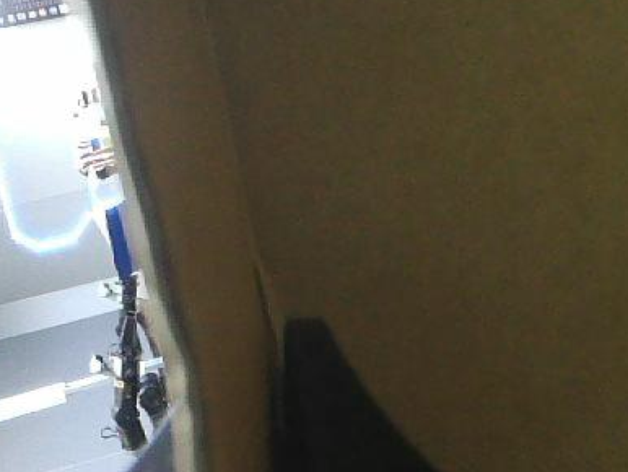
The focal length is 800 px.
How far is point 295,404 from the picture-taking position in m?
0.10

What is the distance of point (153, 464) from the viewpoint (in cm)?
8.1

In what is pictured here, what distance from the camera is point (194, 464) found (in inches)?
3.16

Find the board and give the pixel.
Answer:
(485, 116)

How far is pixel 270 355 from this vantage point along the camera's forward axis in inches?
4.46
